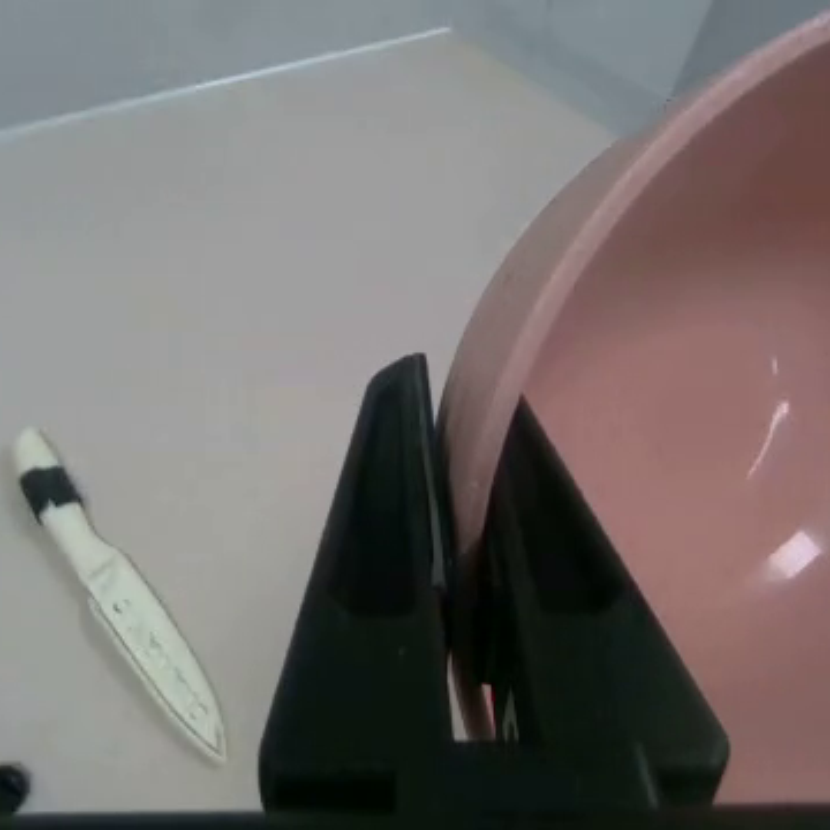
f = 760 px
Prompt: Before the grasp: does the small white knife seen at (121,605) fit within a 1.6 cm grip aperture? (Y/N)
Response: N.

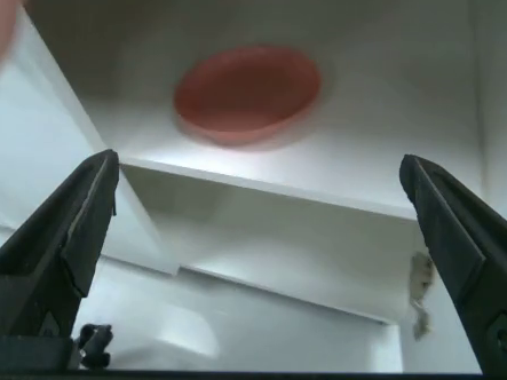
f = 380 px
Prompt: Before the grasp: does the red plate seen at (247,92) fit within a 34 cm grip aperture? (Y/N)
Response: Y.

